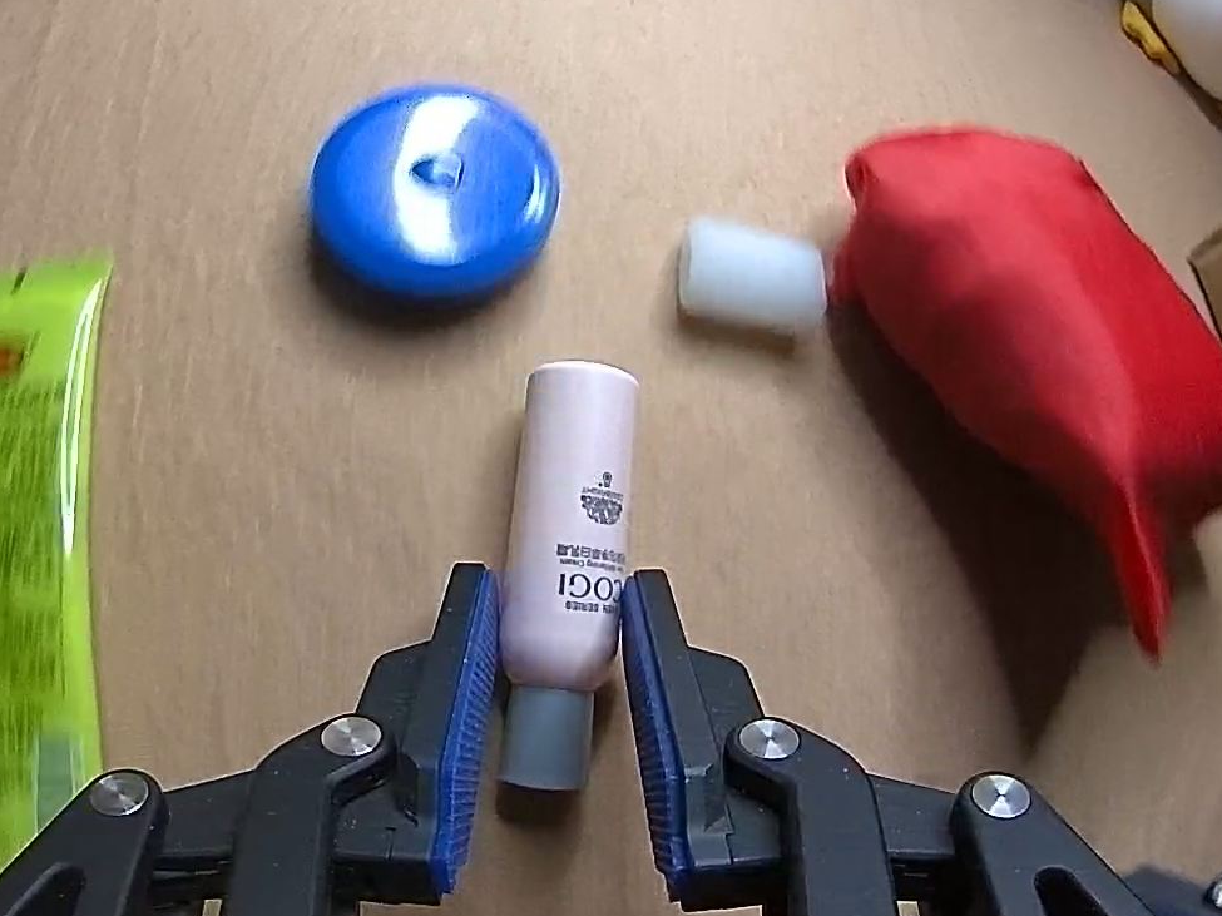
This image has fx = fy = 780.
If the red cloth bag at column 1042, row 332 must leave the photo by the nearest side, which way does it travel, left or right?
[1] left
[2] right
2

If the left and right halves of the photo were swapped, would the green tube at column 5, row 535 end up in the left half?
[1] yes
[2] no
2

Tapping the green tube at column 5, row 535 on its right edge sends it which way, away from the centre or toward the centre of the image?
[1] toward the centre
[2] away from the centre
2

If you kept only the pixel columns with index below width / 2, would the part of the red cloth bag at column 1042, row 332 still be visible?
[1] no
[2] yes
1

If someone at the camera is told to take the leftmost of the two, which do they pick, the blue round disc or the white cylinder at column 748, row 272?
[1] the blue round disc
[2] the white cylinder
1

